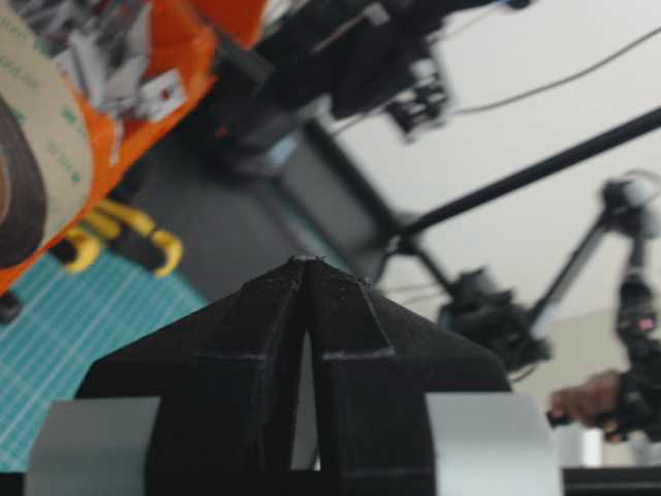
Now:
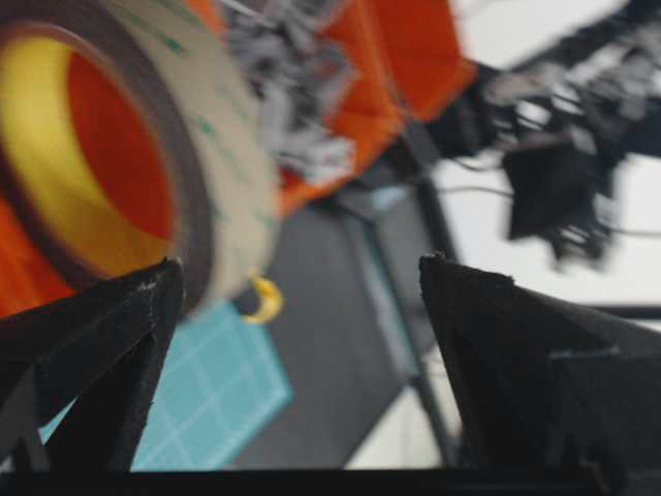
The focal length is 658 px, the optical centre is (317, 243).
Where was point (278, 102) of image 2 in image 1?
[86, 51]
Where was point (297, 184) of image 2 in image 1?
[143, 126]
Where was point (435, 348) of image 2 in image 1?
[383, 276]
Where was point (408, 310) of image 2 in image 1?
[343, 248]
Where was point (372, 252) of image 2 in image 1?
[288, 207]
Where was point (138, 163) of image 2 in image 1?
out of view
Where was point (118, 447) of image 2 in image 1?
on the gripper
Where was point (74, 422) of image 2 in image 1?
on the gripper
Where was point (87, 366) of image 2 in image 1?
on the gripper
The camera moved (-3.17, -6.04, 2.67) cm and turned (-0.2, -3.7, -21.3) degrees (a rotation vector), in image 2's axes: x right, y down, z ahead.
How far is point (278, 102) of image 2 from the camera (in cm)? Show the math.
In image 1: (86, 51)
Lens distortion: small
Corrected for the turn = (86, 51) rotated by (0.2, 3.7, 21.3) degrees = (215, -10)
Disparity in y = -10 - 102 = -112 px
Pixels from centre = -10 - 243 = -253 px
Depth = (focal length * move down - pixels from centre * move ahead) / disparity = (658 * (-6.04) - (-253) * 2.67) / (-112) = (-3974.32 - (-675.51)) / (-112) = -3298.81 / (-112) = 29.5 cm
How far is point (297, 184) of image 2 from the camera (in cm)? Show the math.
In image 1: (143, 126)
Lens distortion: small
Corrected for the turn = (143, 126) rotated by (0.2, 3.7, 21.3) degrees = (241, 78)
Disparity in y = 78 - 184 = -106 px
Pixels from centre = 78 - 243 = -165 px
Depth = (focal length * move down - pixels from centre * move ahead) / disparity = (658 * (-6.04) - (-165) * 2.67) / (-106) = (-3974.32 - (-440.55)) / (-106) = -3533.77 / (-106) = 33.3 cm
